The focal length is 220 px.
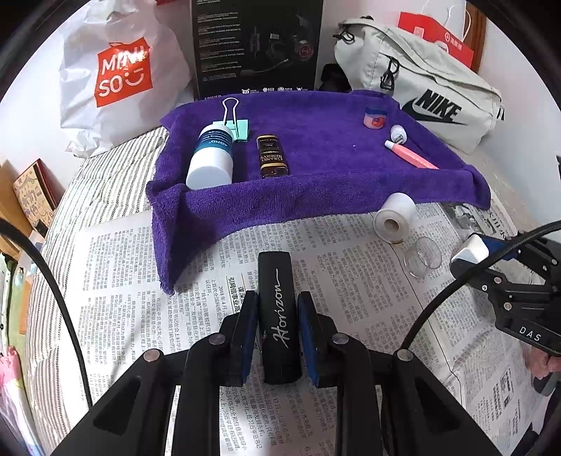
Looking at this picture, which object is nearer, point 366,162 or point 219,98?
point 366,162

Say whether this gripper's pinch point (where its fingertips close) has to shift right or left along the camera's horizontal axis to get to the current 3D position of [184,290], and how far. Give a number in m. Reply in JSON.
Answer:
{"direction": "left", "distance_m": 0.060}

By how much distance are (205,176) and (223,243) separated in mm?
51

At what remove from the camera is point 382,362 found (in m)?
0.07

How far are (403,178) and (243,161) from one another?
5.81 inches

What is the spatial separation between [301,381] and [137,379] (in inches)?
3.23

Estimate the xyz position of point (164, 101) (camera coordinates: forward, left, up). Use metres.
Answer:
(0.238, 0.168, 0.214)

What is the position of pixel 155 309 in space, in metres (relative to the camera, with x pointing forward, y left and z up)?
(0.119, 0.078, -0.043)

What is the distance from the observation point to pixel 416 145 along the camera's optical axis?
24.4 centimetres

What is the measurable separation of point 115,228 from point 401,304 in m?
0.24

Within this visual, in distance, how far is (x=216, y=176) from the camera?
14.8 cm

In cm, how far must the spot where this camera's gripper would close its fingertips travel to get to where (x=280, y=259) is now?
2.6

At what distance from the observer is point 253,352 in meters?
0.11

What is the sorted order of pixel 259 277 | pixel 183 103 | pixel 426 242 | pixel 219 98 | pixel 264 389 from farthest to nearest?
1. pixel 183 103
2. pixel 219 98
3. pixel 426 242
4. pixel 259 277
5. pixel 264 389

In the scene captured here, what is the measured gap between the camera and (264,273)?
126 mm

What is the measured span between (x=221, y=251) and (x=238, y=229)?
0.84 inches

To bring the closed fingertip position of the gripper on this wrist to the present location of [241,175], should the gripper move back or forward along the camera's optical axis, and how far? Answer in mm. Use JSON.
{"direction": "forward", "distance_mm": 55}

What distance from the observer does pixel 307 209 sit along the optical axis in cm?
15.6

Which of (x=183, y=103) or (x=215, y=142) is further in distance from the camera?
(x=183, y=103)

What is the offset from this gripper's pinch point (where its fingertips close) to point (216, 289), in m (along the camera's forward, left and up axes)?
(0.000, 0.038, 0.006)

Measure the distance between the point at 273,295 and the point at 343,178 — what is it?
90 millimetres

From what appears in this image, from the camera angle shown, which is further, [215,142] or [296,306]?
[215,142]

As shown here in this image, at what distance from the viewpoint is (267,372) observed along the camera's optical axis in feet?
0.31

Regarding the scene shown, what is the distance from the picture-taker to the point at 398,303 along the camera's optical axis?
125mm

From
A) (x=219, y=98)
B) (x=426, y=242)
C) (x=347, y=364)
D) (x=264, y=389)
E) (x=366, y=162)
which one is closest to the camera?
(x=347, y=364)

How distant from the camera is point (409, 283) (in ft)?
0.44

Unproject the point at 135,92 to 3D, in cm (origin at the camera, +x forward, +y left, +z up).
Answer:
(18.5, 18.8, 20.1)
